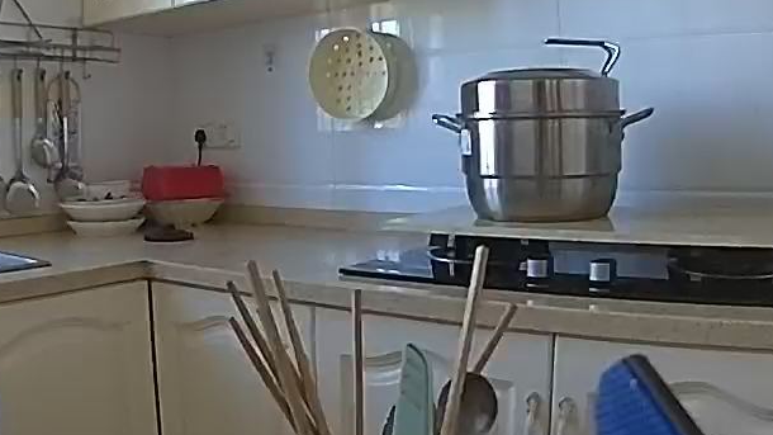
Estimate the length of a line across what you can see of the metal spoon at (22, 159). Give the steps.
True size ≈ 37.0 cm
Endpoints: (22, 69), (22, 214)
Size in the image = 214 - 69 = 145 px
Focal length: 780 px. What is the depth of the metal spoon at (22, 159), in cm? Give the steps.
Distance from the camera = focal length × true size / size in the image = 780 × 37.0 / 145 = 199.0 cm
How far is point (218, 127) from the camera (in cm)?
217.8
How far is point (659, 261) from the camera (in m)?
1.141
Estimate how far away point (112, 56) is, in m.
2.102
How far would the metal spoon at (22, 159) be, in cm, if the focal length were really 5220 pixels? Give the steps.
Distance from the camera = focal length × true size / size in the image = 5220 × 37.0 / 145 = 1332.0 cm
